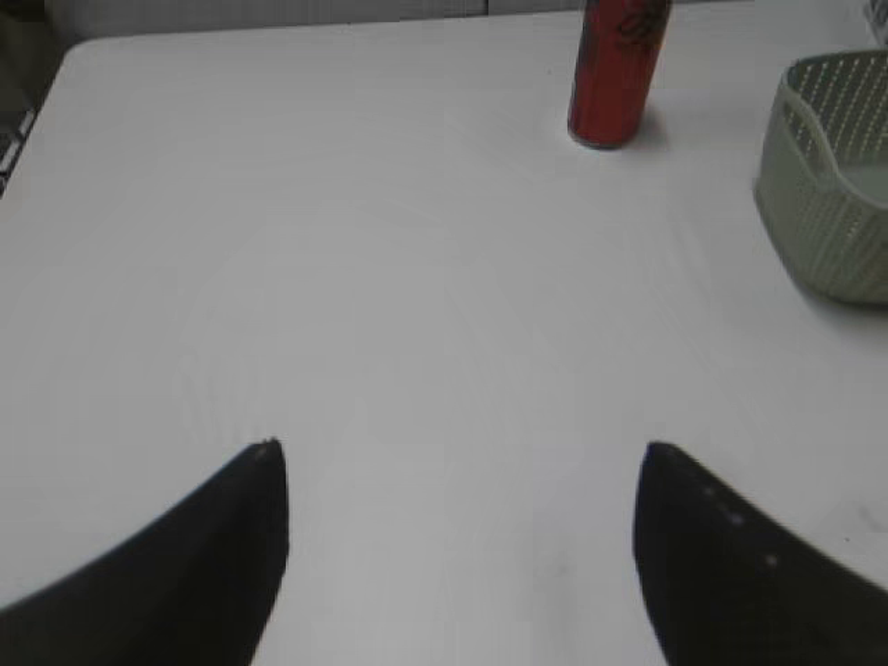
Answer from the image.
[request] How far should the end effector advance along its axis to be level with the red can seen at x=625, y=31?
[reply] Around 0.388 meters
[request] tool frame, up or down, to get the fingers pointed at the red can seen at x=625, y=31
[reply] Up
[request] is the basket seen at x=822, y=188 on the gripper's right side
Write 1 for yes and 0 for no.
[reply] 1
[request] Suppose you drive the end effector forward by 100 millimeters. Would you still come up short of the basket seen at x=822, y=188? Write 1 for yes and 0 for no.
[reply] 1
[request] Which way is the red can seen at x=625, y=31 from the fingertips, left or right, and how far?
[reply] Right 0.112 meters
